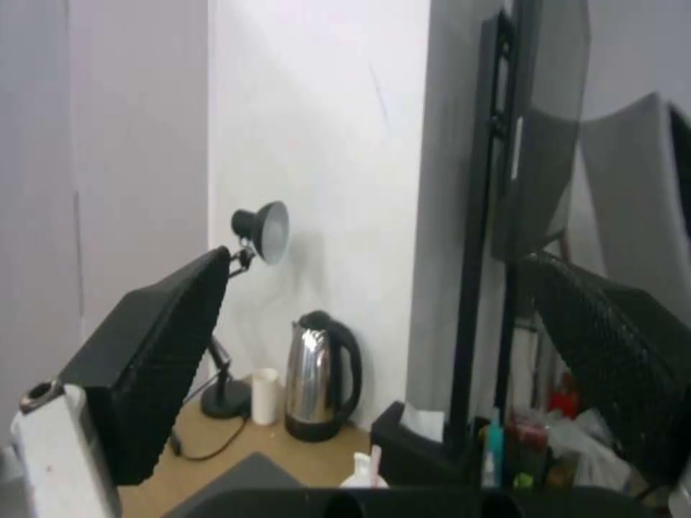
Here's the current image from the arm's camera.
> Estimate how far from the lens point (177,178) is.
123.8 centimeters.
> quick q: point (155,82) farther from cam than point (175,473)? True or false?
True.
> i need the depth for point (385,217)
85.8 centimeters.
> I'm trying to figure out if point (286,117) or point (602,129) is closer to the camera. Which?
Point (286,117).
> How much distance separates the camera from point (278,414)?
95.2 centimeters.
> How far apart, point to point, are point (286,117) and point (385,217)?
40.3 centimeters.
